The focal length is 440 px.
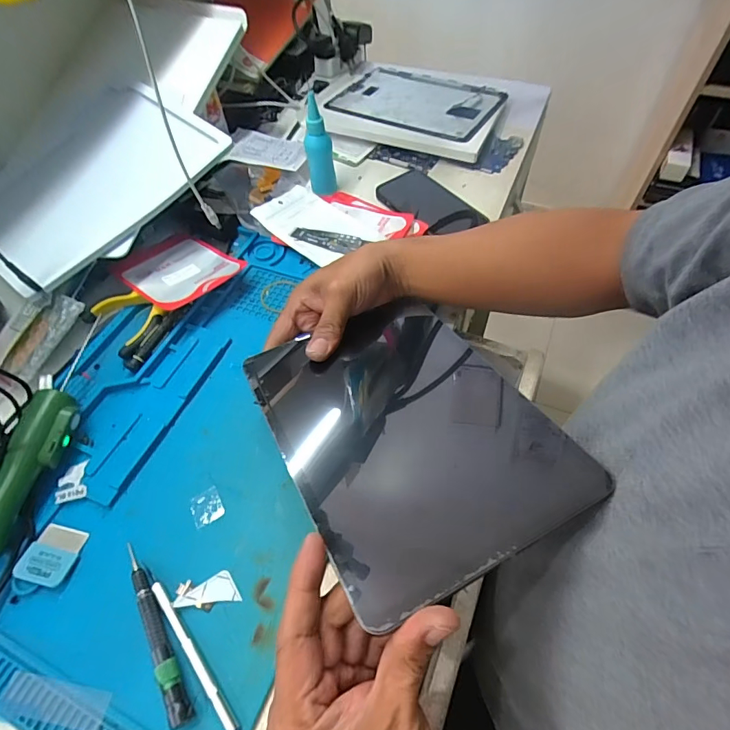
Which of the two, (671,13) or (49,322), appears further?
(671,13)

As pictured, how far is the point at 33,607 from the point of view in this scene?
1.077ft

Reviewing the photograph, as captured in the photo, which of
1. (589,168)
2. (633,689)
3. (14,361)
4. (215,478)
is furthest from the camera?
(589,168)

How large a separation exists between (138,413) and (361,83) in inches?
26.56

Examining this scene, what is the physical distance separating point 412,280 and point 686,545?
0.961 feet

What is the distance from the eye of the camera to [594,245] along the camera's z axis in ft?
1.281

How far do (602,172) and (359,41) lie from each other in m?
0.945

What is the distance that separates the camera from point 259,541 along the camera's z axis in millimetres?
349

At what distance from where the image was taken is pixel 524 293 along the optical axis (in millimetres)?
423

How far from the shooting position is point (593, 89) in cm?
122.1

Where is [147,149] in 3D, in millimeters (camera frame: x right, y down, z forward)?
(-322, -319, 647)

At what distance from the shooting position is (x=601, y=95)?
1234 millimetres

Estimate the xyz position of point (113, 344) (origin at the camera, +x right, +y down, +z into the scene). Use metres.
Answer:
(-0.272, -0.023, 0.472)

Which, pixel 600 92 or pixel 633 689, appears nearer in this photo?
pixel 633 689

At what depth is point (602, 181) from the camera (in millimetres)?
1431

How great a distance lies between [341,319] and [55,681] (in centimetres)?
33.2

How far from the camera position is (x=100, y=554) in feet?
1.150

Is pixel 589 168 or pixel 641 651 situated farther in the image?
pixel 589 168

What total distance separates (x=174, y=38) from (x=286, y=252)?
14.56 inches

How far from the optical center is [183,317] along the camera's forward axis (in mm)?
477

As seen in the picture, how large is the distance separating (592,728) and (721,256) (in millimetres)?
274

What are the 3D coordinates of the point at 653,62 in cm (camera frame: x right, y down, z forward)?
(75.6, -79.4, 114.8)

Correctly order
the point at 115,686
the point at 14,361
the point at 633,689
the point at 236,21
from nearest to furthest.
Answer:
the point at 633,689
the point at 115,686
the point at 14,361
the point at 236,21
